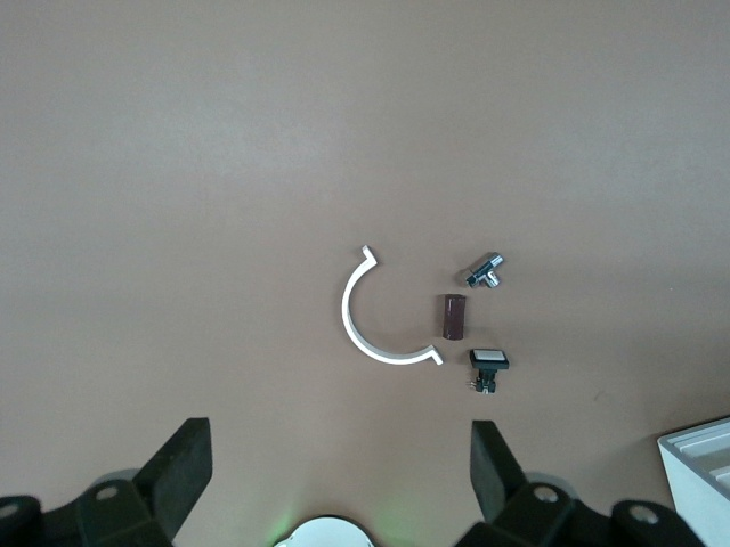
* **depth to the spot at pixel (618, 156) (metres):** 0.592
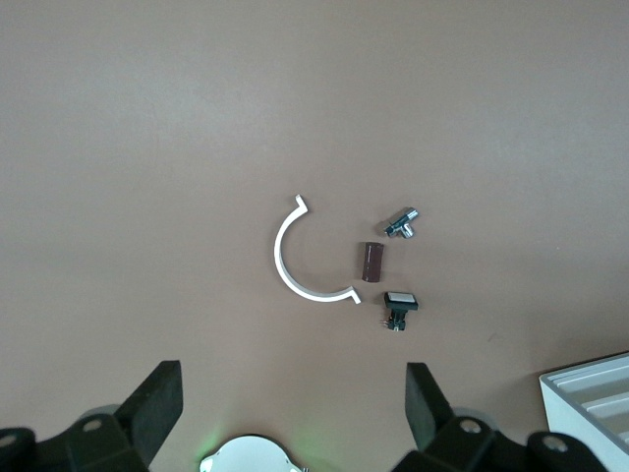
* **depth to the spot at pixel (307, 338) (metres):** 0.659
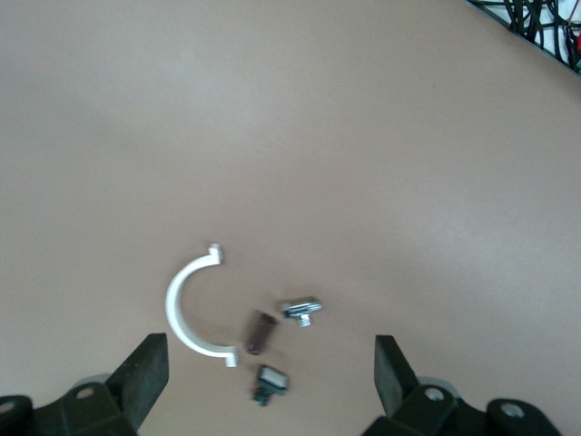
* **depth to the spot at pixel (162, 327) (metres):** 0.582
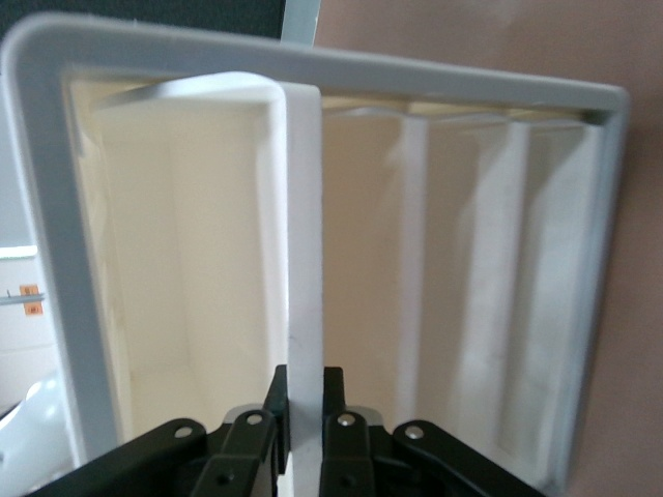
* **depth to the spot at pixel (630, 94) (metres):** 0.237
